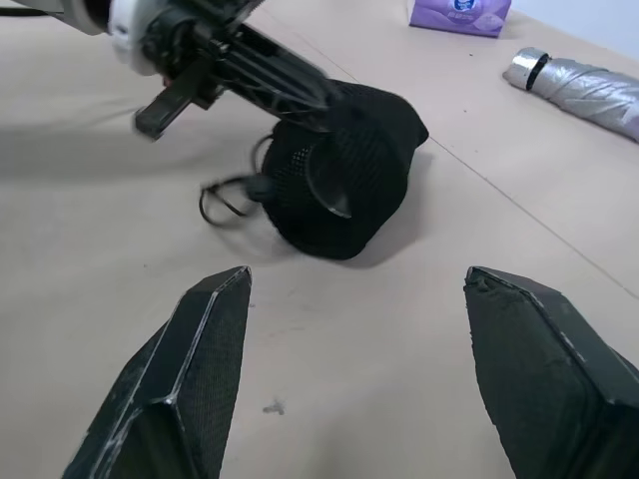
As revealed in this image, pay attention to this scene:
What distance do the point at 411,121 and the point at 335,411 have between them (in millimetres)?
188

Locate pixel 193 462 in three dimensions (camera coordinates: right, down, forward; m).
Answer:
(-0.020, 0.035, 0.062)

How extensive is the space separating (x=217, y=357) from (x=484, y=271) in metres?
0.063

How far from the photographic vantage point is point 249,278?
0.102 meters

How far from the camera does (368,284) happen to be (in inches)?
8.44

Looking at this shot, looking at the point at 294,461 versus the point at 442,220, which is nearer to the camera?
the point at 294,461

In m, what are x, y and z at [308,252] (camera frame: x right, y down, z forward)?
(-0.005, 0.007, 0.226)

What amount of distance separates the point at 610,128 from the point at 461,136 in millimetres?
151

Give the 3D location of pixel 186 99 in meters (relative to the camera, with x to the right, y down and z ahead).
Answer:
(-0.063, -0.069, 0.189)

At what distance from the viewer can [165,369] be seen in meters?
0.061

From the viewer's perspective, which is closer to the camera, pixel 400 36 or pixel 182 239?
pixel 182 239

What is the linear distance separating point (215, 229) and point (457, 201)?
0.534ft

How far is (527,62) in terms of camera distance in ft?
1.285

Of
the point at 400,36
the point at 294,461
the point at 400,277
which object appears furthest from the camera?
the point at 400,36

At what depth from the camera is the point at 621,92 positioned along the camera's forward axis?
0.341 meters

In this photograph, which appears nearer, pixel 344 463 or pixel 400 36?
pixel 344 463

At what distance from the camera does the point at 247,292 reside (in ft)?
0.333

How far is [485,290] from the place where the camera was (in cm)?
9.1

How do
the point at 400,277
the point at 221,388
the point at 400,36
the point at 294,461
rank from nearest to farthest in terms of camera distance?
1. the point at 221,388
2. the point at 294,461
3. the point at 400,277
4. the point at 400,36

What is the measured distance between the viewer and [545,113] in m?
0.374

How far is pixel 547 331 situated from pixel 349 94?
180 millimetres

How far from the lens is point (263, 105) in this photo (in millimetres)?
197

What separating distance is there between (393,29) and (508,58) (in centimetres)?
14.6
